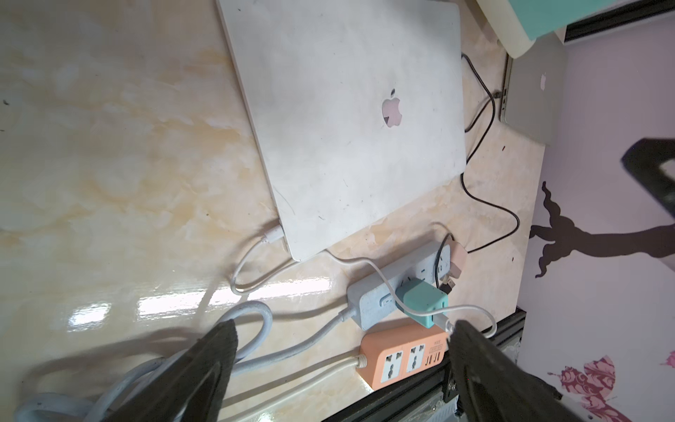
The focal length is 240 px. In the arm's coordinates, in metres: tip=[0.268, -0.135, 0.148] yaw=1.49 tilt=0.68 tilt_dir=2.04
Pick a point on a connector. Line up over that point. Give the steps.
Connector: at (274, 234)
Spot straight below the gripper: (253, 251)
Gap right in the image: about 0.018 m
Gap up in the image: about 0.011 m
Image right, in the arm's axes = (cos(yaw), sin(yaw)) = (cos(1.49), sin(1.49)) = (0.081, 0.997)
Image up, in the arm's axes = (-sin(yaw), cos(yaw)) = (-0.997, 0.081)
Move = gap right * image right + gap up * image up = 0.018 * (0.081, 0.997) + 0.011 * (-0.997, 0.081) = (-0.010, 0.019) m
New position = tip + move = (0.268, -0.135) + (-0.010, 0.019) = (0.258, -0.116) m
Distance to move = sqrt((-0.010)^2 + 0.019^2) = 0.021 m
Lined up before moving (within 0.02 m)? 0.021 >= 0.02, so no
